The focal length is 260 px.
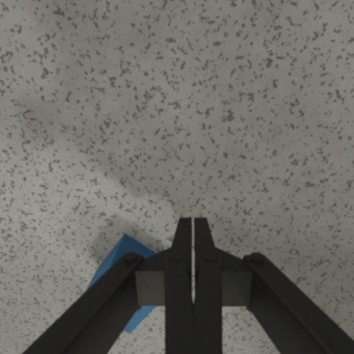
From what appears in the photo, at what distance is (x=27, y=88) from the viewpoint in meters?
0.116

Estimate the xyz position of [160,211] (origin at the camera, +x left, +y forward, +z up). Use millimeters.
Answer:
(8, 132, -17)

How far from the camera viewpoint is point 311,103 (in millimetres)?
111

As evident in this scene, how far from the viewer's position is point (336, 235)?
13.1cm

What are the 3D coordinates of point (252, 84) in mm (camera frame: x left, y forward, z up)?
(-32, 110, 38)

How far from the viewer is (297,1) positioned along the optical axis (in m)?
0.100

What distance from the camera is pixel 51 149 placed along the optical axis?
0.409ft

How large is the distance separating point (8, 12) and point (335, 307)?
21.3 centimetres

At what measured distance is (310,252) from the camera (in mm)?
135

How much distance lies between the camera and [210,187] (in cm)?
12.6

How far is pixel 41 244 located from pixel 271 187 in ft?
0.404

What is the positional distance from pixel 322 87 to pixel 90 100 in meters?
0.098

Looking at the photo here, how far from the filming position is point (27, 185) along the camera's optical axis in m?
0.132

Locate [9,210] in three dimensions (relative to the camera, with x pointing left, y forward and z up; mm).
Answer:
(85, 137, -17)

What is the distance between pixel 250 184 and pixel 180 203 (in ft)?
0.115

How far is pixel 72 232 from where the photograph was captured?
0.457 ft
